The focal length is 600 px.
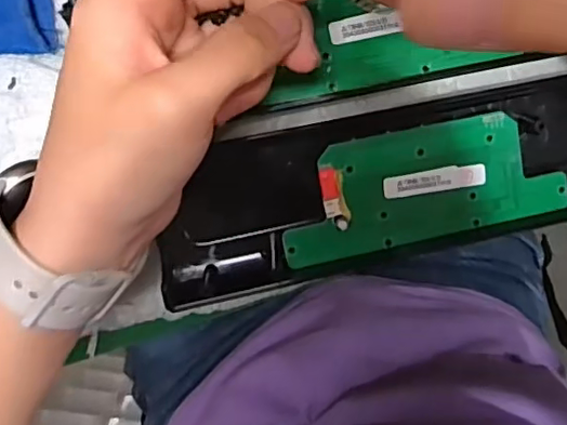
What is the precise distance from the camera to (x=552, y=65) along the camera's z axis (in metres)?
0.273

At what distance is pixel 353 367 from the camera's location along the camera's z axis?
404mm

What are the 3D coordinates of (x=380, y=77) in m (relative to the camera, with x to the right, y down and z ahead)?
(0.045, -0.062, 0.268)

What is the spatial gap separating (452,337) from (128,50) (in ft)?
1.054

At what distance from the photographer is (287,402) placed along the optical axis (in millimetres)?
402

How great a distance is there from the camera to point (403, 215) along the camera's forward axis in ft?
0.925

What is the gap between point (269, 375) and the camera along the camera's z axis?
1.385ft

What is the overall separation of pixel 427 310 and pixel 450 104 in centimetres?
21.0

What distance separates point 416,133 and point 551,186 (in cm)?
7.3

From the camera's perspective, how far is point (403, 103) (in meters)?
0.280

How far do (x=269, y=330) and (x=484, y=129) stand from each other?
0.816ft

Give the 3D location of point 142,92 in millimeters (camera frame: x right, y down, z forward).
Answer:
(-41, -36, 183)

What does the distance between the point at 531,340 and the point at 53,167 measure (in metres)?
0.364

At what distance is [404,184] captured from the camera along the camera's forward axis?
276 mm

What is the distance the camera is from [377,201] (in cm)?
27.9

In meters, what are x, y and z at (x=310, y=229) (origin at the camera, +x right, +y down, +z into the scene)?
(0.014, 0.007, 0.284)

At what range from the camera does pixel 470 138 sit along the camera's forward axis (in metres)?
0.271

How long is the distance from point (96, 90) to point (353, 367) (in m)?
0.274

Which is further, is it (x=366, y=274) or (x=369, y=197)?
(x=366, y=274)
